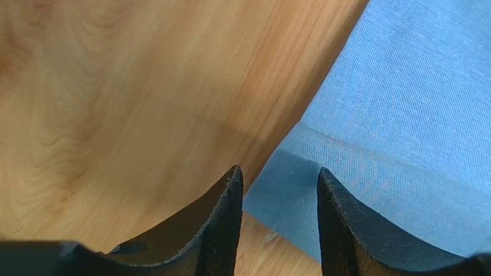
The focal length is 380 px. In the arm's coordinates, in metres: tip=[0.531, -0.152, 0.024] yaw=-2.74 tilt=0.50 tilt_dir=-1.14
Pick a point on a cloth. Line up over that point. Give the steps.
Cloth: at (448, 91)
Spot straight below the gripper: (280, 168)
Gap right in the image: about 0.064 m
Gap up in the image: about 0.034 m
Image right, in the arm's axes = (cos(yaw), sin(yaw)) = (cos(-2.74), sin(-2.74)) = (-0.920, -0.391)
Image up, in the arm's axes = (-sin(yaw), cos(yaw)) = (0.391, -0.920)
Move = gap right * image right + gap up * image up = 0.064 * (-0.920, -0.391) + 0.034 * (0.391, -0.920) = (-0.046, -0.056) m
New position = tip + move = (0.531, -0.152) + (-0.046, -0.056) = (0.485, -0.208) m
Distance to move = sqrt((-0.046)^2 + (-0.056)^2) = 0.072 m
Lined up to begin with (within 0.02 m)? 0.072 >= 0.02, so no
